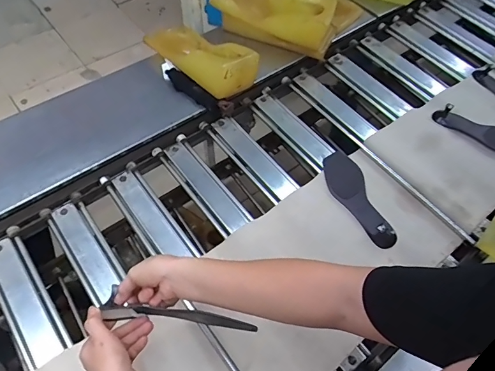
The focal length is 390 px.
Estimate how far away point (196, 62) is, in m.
0.928
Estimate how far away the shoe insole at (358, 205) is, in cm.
83.9
